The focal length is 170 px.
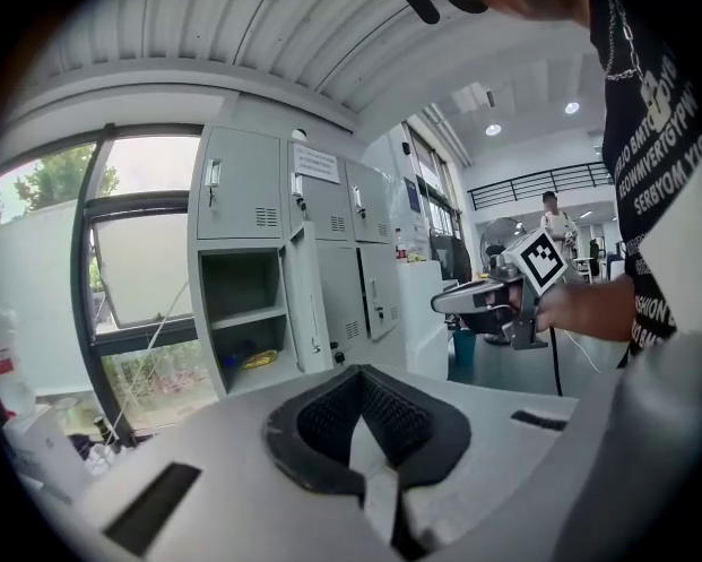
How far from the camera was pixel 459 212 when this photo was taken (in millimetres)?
4599

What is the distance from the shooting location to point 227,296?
0.664 meters

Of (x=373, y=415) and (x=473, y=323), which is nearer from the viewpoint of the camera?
(x=373, y=415)

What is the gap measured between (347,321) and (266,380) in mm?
372

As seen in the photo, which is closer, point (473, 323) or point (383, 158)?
point (473, 323)

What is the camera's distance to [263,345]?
76.4 centimetres

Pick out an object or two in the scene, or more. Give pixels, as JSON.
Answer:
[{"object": "person", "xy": [551, 215]}]

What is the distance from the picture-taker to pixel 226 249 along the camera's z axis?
437 millimetres

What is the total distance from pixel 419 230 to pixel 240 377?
7.472ft

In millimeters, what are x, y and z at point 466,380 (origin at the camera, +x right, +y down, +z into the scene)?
(977, 851, 1158)

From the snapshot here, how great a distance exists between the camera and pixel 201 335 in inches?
14.63

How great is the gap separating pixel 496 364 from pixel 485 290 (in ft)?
5.731

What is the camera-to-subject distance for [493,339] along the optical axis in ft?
5.295

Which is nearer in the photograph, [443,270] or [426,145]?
[443,270]

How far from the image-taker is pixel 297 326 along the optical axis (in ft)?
1.671

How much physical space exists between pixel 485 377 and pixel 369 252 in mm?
1470

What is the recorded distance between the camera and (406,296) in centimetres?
96.0

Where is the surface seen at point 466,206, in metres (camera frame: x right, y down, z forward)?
(3.723, -2.444, 4.638)
